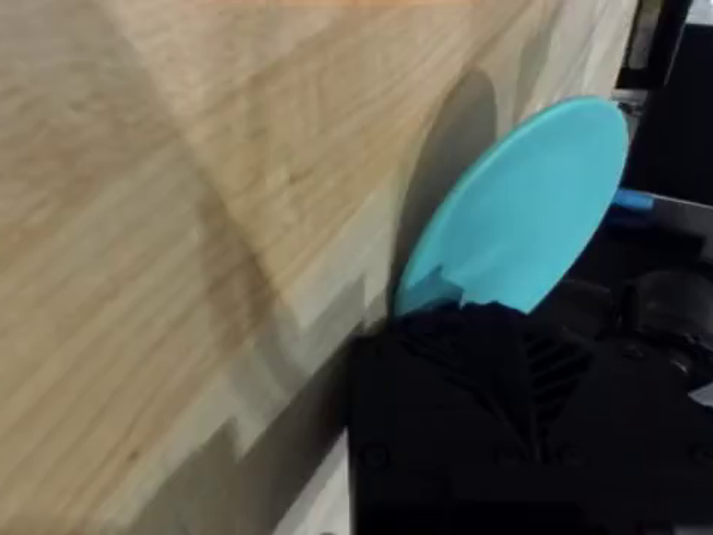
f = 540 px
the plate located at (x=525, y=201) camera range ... 189 mm
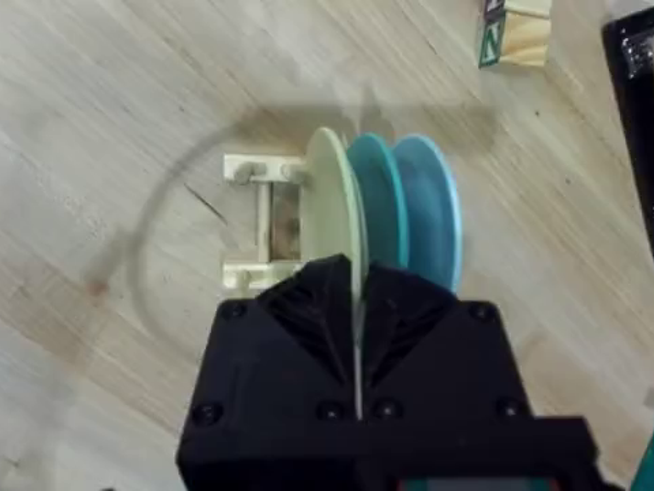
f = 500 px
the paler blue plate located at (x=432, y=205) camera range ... 228 mm
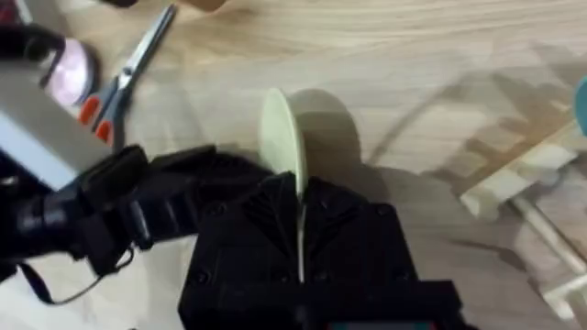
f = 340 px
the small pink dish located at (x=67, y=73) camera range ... 415 mm
